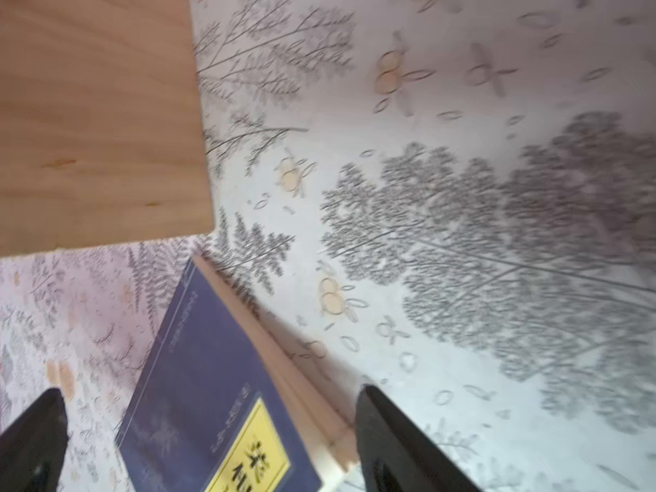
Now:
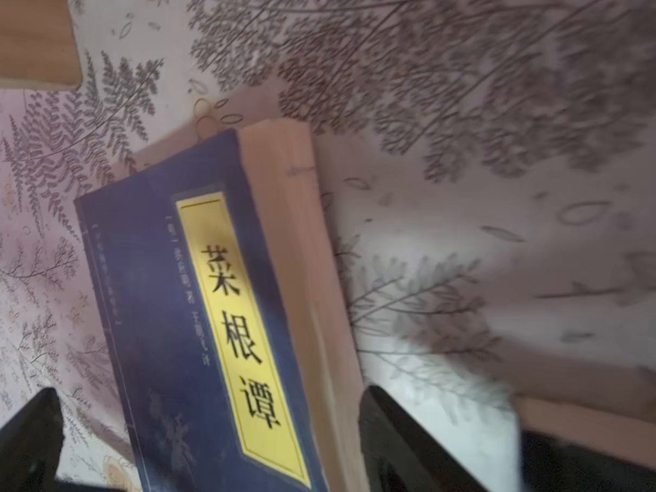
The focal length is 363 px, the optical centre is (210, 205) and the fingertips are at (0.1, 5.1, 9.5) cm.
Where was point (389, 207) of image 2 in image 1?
[507, 421]
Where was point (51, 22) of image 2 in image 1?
[199, 186]
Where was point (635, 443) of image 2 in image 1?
out of view
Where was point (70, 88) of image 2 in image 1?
[204, 233]
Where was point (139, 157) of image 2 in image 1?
[262, 305]
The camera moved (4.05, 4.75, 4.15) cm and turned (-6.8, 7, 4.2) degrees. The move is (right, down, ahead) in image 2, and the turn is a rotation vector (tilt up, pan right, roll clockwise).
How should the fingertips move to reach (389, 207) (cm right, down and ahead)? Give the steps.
Same point in image 1: (507, 421)
Lens distortion: small, but non-square pixels can throw off triangulation
Depth by eye ≈ 10.7 cm
Right of the camera = (x − centre x) × depth / focal length = (389 − 210) × 10.7 / 363 = 5.3 cm
Down from the camera = (y − centre y) × depth / focal length = (207 − 205) × 10.7 / 363 = 0.1 cm
From the fingertips = (right, down, depth) − fingertips = (5.3, 0.1, 10.7) − (0.1, 5.1, 9.5) = (5.2, -5.0, 1.2) cm
Is that point where the fingertips would close? no
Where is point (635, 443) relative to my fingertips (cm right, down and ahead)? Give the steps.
Same point in image 1: out of view, so can't triangulate
Depth by eye ≈ 7.7 cm
Right of the camera ≈ 9.0 cm
Down from the camera ≈ 4.7 cm
From the fingertips = (right, down, depth) − fingertips = (9.0, 4.7, 7.7) − (0.1, 5.1, 9.5) = (8.9, -0.4, -1.8) cm
Is that point where the fingertips would close? no
